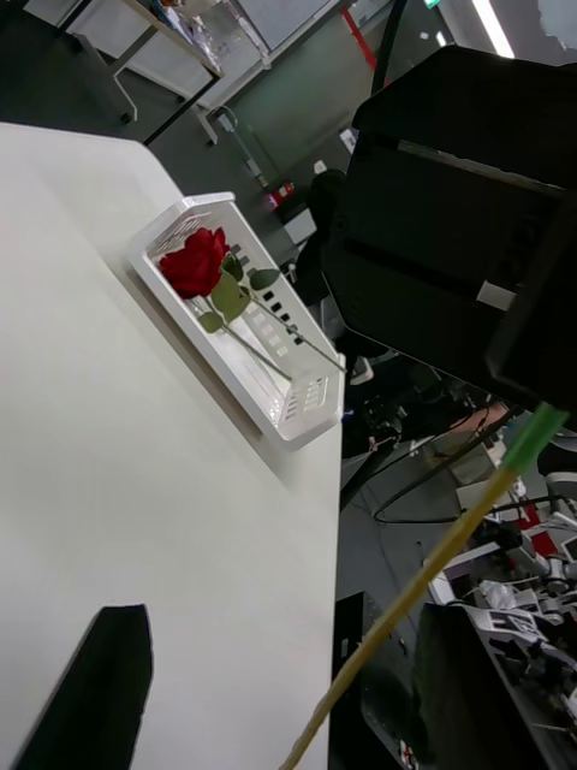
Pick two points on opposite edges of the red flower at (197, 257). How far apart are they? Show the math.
Physical size ~ 7.6 cm
Endpoints: (185, 242), (217, 283)
Size in pixels = sqrt((217 - 185)**2 + (283 - 242)**2) = 52 px
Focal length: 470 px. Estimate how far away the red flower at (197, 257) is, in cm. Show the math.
Distance from the camera = focal length * physical size / size in pixels = 470 * 7.6 / 52 = 68.7 cm
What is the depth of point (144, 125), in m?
3.23
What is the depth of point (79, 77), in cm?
275.2
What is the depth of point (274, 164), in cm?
544.4
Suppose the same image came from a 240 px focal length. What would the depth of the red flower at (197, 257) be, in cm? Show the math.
Distance from the camera = focal length * physical size / size in pixels = 240 * 7.6 / 52 = 35.1 cm
